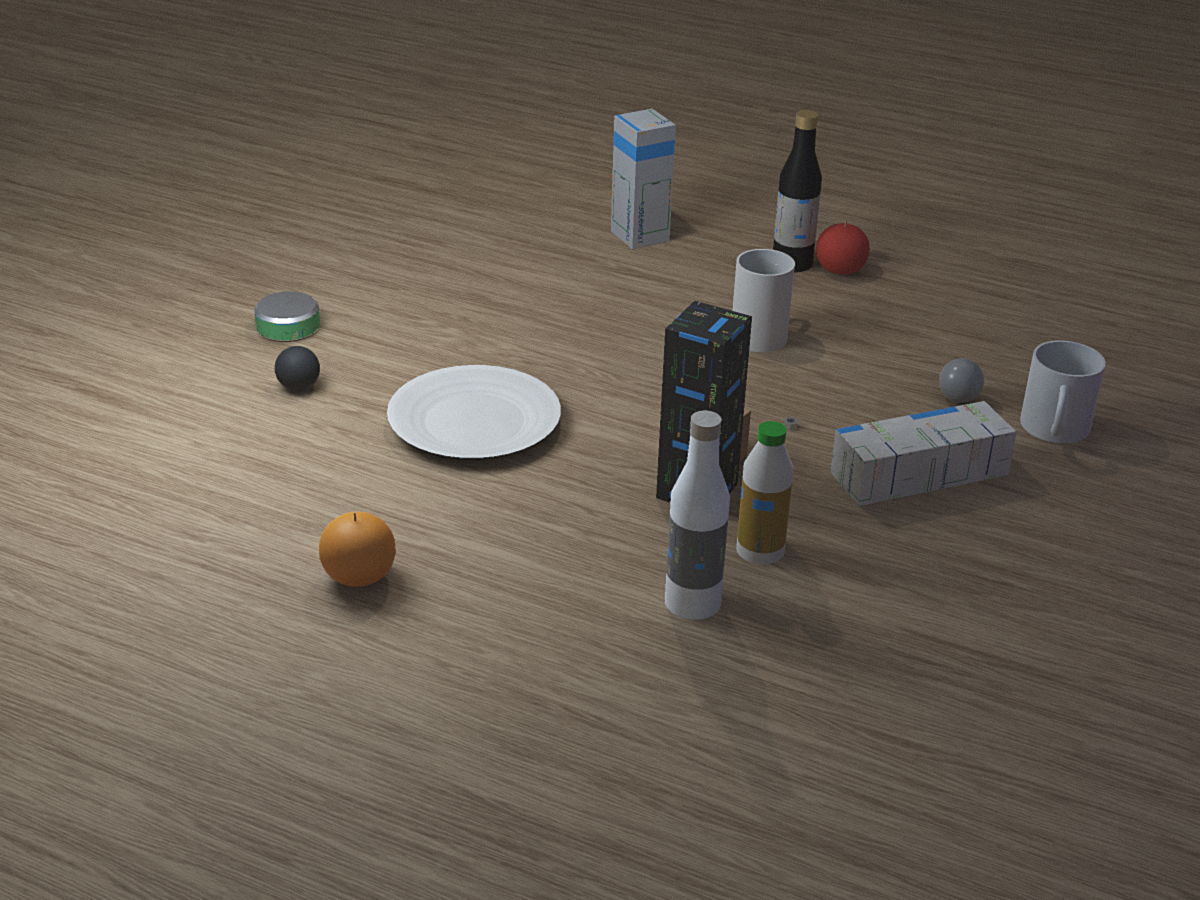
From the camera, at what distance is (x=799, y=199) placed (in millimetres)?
2315

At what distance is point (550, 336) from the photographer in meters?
2.205

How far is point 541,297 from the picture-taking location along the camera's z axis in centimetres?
229.6

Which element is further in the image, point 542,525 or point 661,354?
point 661,354

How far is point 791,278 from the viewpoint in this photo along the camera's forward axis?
7.038ft

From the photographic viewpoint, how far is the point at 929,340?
87.49 inches

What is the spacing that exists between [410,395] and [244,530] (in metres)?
0.313

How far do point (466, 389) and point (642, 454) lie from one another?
256 millimetres

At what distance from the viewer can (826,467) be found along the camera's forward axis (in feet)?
6.431

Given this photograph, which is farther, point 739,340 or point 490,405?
point 490,405

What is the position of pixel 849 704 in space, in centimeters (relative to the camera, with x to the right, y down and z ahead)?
(24.6, 25.1, 161.4)

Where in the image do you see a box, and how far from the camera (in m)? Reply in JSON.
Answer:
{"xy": [702, 384], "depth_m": 1.785}

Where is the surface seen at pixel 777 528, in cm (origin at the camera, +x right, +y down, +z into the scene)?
(19.3, 8.5, 177.6)

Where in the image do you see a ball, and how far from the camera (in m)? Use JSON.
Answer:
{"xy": [961, 380], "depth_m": 2.053}

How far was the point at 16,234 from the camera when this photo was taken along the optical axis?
7.930 feet

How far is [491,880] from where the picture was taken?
1.417m

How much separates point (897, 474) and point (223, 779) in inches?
32.87

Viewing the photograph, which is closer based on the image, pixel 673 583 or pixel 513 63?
pixel 673 583

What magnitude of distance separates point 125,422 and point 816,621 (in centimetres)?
88.3
